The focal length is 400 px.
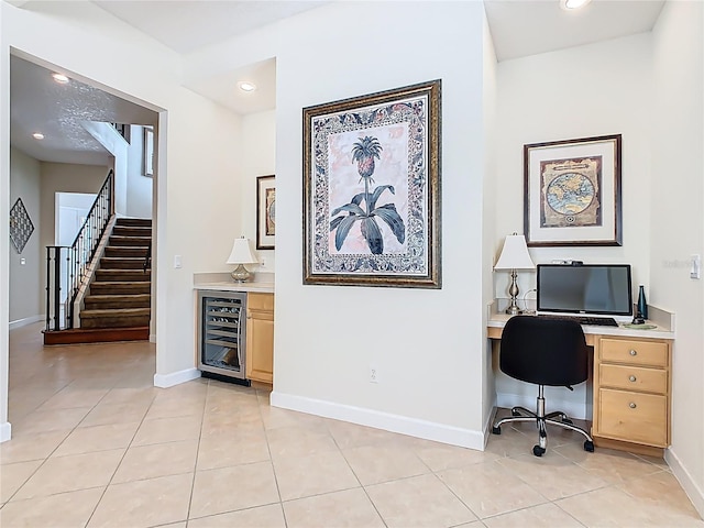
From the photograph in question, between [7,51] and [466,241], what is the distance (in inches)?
125

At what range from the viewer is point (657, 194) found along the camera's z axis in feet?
8.75

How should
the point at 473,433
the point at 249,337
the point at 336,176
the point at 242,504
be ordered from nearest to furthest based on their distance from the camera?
the point at 242,504 < the point at 473,433 < the point at 336,176 < the point at 249,337

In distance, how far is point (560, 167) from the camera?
3.07 metres

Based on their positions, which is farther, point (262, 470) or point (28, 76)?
point (28, 76)

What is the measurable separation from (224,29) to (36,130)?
4.31m

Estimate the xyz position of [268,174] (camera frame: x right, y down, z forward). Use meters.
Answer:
(-0.90, -0.97, 4.29)

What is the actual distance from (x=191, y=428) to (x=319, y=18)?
315cm

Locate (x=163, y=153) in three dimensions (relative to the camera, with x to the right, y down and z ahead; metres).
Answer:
(-1.74, -1.02, 3.67)

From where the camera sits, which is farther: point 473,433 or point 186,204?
point 186,204

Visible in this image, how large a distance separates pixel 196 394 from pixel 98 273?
13.7 feet

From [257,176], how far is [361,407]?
2.72 m

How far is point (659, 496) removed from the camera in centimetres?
200

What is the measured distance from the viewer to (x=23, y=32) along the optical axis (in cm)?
265

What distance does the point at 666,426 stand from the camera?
7.54 feet

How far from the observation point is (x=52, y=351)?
5.00 m

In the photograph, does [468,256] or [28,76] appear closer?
[468,256]

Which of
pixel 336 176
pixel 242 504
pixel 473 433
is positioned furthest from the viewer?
pixel 336 176

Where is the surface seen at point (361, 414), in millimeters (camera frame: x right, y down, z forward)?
(67, 1073, 2846)

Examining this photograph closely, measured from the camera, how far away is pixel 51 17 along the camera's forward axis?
2.81 m

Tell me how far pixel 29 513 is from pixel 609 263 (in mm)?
3722

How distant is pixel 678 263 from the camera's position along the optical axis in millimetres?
2236

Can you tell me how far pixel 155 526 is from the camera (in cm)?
172
